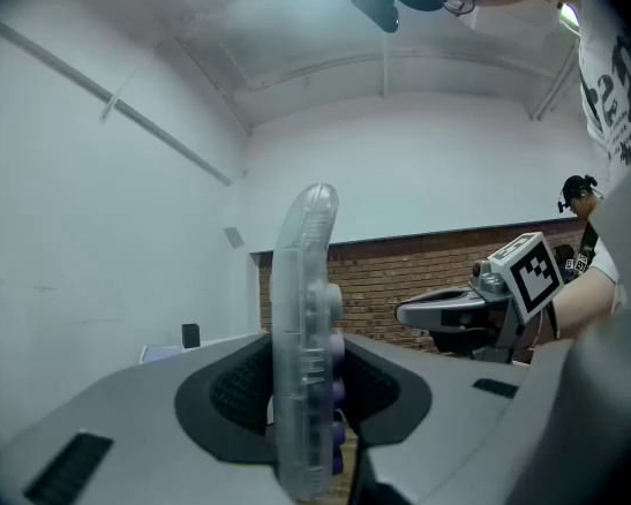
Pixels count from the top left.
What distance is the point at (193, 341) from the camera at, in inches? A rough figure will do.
33 inches.
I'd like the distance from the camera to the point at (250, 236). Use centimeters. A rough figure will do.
185 centimeters.
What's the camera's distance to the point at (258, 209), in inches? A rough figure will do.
74 inches.
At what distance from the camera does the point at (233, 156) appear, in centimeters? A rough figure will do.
179 centimeters.
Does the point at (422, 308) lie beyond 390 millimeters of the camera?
No.
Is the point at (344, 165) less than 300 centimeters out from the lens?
Yes.
